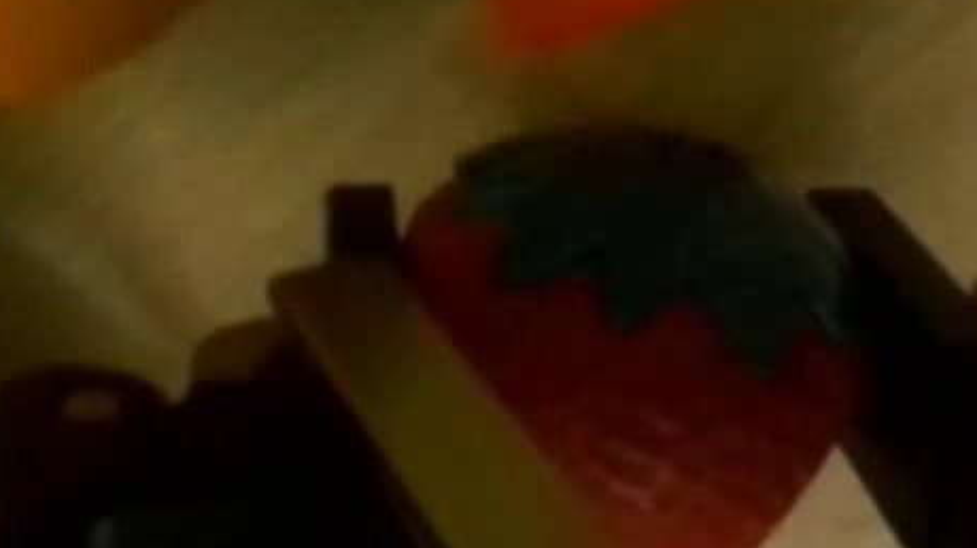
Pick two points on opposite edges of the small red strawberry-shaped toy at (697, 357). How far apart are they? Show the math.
Physical size ≈ 4.2 cm
Edges: (517, 139), (804, 486)
Size in pixels = √((804 - 517)² + (486 - 139)²) = 450 px
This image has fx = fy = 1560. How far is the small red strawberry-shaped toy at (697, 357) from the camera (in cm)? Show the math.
Distance from the camera = focal length · physical size / size in pixels = 1560 · 4.2 / 450 = 14.6 cm
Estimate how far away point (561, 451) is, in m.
0.134
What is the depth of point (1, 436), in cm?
10.9
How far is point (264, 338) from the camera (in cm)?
14.0
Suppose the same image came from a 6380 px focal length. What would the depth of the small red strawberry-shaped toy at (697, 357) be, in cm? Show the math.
Distance from the camera = focal length · physical size / size in pixels = 6380 · 4.2 / 450 = 59.5 cm
